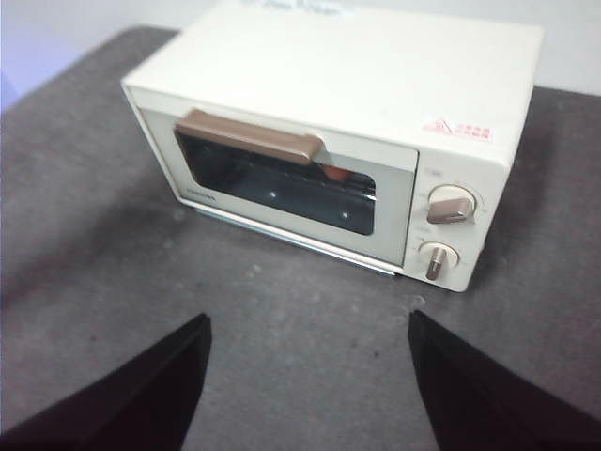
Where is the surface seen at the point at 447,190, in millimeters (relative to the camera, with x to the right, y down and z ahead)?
(110, -27, 334)

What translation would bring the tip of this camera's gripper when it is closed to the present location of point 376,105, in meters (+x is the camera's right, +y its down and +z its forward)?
(0.055, -0.128, 0.228)

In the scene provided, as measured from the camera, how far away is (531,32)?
0.403 metres

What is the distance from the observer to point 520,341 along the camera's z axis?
419 mm

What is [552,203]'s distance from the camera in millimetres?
528

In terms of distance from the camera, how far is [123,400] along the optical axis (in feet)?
0.253

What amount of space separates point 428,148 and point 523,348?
0.235 m

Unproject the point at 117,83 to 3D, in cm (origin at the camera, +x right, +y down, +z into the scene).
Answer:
(-35.5, -26.3, 79.4)

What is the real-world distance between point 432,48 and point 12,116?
2.392 ft

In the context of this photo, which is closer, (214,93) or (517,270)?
(214,93)

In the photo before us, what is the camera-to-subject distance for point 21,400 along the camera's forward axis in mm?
419

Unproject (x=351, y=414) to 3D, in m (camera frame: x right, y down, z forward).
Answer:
(0.040, 0.174, 0.388)

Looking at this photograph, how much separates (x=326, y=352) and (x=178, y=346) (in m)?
0.347

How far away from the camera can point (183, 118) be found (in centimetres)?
38.4

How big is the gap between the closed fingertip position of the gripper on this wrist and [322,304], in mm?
345

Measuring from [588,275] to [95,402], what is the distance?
1.684 feet

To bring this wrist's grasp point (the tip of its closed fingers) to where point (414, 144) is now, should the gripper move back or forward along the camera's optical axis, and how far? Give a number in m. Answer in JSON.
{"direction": "forward", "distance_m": 0.196}

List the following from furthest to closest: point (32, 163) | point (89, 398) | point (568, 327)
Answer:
point (32, 163) > point (568, 327) > point (89, 398)

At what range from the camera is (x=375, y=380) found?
0.406m

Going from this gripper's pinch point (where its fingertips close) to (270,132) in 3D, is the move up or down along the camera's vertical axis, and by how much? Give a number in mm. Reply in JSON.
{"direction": "up", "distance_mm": 107}

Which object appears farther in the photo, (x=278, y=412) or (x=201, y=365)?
(x=278, y=412)

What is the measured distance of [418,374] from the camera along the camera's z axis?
112 millimetres

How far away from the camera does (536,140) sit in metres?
0.603

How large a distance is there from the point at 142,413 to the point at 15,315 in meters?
0.505

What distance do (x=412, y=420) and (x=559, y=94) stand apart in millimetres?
562

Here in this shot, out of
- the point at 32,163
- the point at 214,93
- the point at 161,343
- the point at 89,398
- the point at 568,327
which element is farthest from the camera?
the point at 32,163

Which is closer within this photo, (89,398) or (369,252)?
(89,398)
